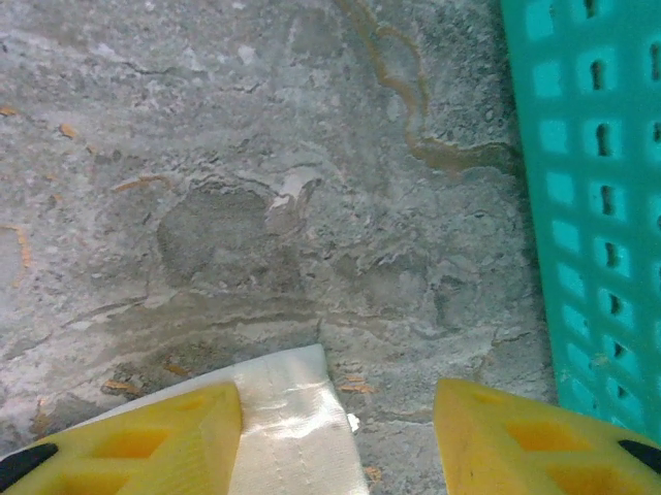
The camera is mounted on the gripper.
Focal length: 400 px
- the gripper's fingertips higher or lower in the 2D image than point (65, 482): higher
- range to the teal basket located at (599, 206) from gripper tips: 7 centimeters
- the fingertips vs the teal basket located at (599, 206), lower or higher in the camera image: lower
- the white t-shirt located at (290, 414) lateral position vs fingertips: 1 centimeter to the left
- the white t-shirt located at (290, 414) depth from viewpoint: 10 centimeters
